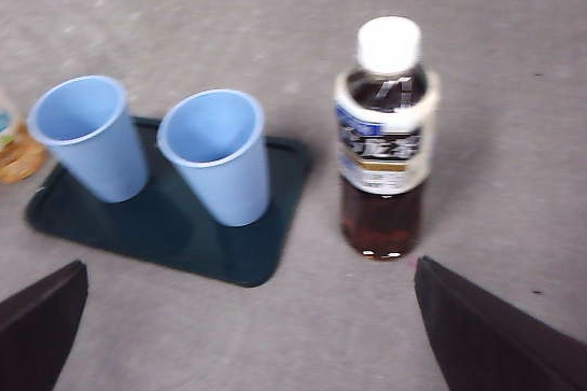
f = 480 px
Considering only the vertical axis of the image, is the bottle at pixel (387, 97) down or up from the tray at pixel (162, 226)?
Up.
Which way must the tray at pixel (162, 226) move to reach the bottle, left or right?
Right.
Is the bottle narrower than a width of 4 inches?
Yes.
To reach the bottle, which is stationary, would the tray at pixel (162, 226) move closer to the camera or farther from the camera?
Closer.
